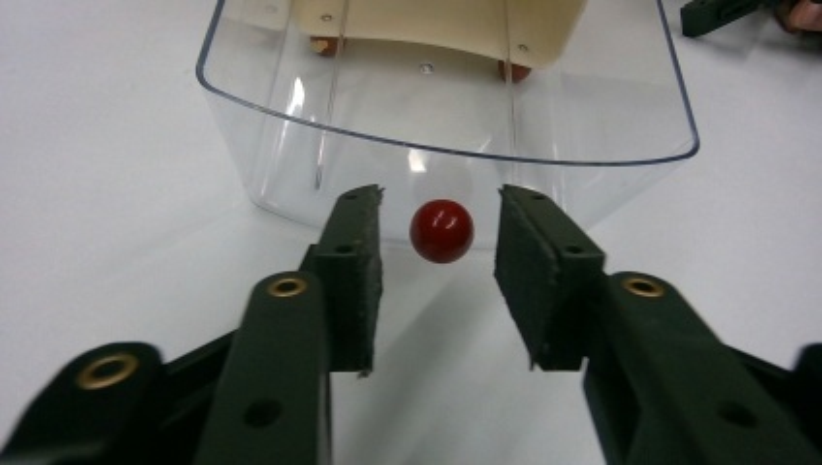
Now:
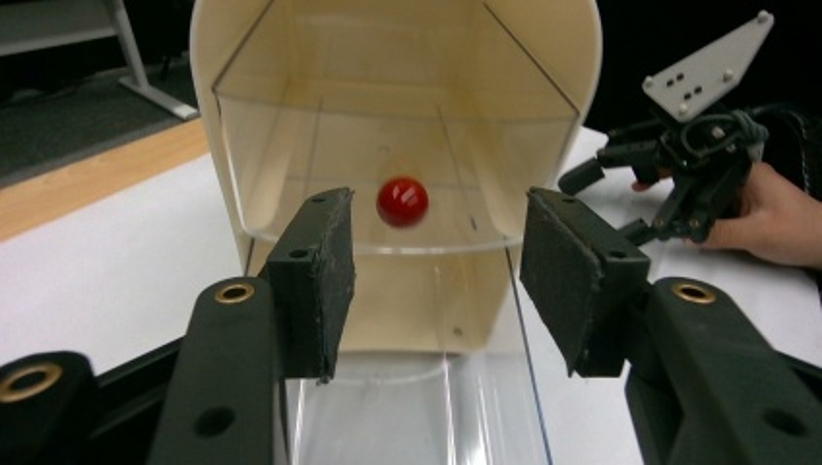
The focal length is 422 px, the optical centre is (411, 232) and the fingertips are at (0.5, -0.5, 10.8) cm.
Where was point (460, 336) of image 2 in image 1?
[526, 51]
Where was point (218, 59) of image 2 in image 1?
out of view
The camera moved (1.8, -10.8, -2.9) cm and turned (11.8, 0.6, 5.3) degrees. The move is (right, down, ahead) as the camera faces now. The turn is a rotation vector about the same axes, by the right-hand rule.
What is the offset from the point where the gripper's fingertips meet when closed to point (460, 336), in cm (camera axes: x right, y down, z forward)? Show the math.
Same point in image 1: (526, 51)
Lens distortion: small
Corrected for the turn = (526, 51) rotated by (-11.8, -0.6, -5.3) degrees = (502, 138)
Parallax in y = 138 − 336 = -198 px
Pixels from centre = 138 − 232 = -94 px
Depth = (focal length × move down − pixels from centre × move ahead) / parallax = (422 × (-10.8) − (-94) × (-2.9)) / (-198) = (-4557.6 − 272.6) / (-198) = -4830.2 / (-198) = 24.4 cm
Right of the camera = (x − centre x) × depth / focal length = (460 − 411) × 24.4 / 422 = 2.8 cm
Down from the camera = (y − centre y) × depth / focal length = (336 − 232) × 24.4 / 422 = 6.0 cm
From the fingertips = (right, down, depth) − fingertips = (2.8, 6.0, 24.4) − (0.5, -0.5, 10.8) = (2.3, 6.5, 13.6) cm
Is that point where the fingertips would close? no
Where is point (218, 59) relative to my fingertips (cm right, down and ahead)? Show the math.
Same point in image 1: out of view, so can't triangulate
Depth ≈ 13.5 cm
Right of the camera = (x − centre x) × depth / focal length = (218 − 411) × 13.5 / 422 = -6.2 cm
Down from the camera = (y − centre y) × depth / focal length = (59 − 232) × 13.5 / 422 = -5.5 cm
From the fingertips = (right, down, depth) − fingertips = (-6.2, -5.5, 13.5) − (0.5, -0.5, 10.8) = (-6.7, -5.0, 2.7) cm
Is that point where the fingertips would close? no
